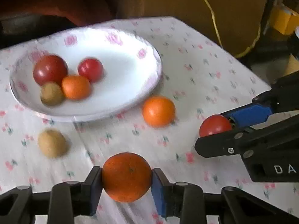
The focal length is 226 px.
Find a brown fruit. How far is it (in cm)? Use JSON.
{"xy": [52, 142], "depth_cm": 19.7}
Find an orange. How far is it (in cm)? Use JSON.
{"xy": [126, 176], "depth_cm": 13.9}
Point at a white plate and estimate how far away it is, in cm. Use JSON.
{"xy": [124, 51], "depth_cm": 30.7}
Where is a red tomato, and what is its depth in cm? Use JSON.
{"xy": [214, 125], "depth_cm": 17.7}
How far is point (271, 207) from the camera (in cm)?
7.0
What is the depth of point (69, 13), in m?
0.393
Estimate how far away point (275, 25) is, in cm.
85.2
